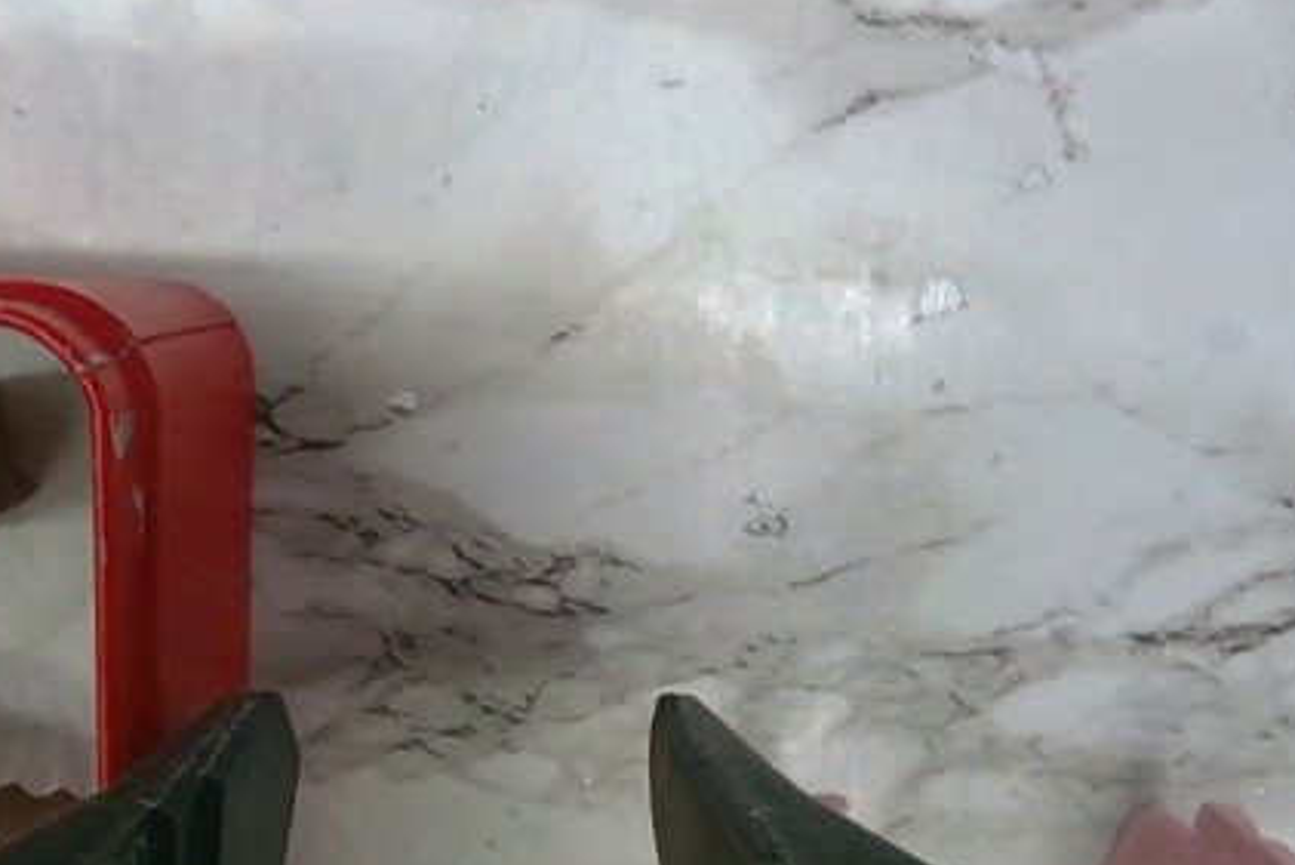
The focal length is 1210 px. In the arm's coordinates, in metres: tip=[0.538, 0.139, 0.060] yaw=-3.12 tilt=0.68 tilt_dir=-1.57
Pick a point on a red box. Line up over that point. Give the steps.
Red box: at (155, 355)
Going straight down, the gripper lands at: (470, 644)
Error right in the image ≈ -0.034 m
Error up in the image ≈ 0.045 m
Image right, in the arm's axes = (cos(yaw), sin(yaw)) = (cos(-3.12), sin(-3.12)) = (-1.000, -0.022)
Image up, in the arm's axes = (-sin(yaw), cos(yaw)) = (0.022, -1.000)
Move = error right · image right + error up · image up = -0.034 · (-1.000, -0.022) + 0.045 · (0.022, -1.000) = (0.035, -0.044) m
New position = tip + move = (0.538, 0.139) + (0.035, -0.044) = (0.573, 0.095) m
Distance to move = √(0.035² + (-0.044)²) = 0.056 m
Lined up to begin with (within 0.02 m)? 0.056 ≥ 0.02, so no
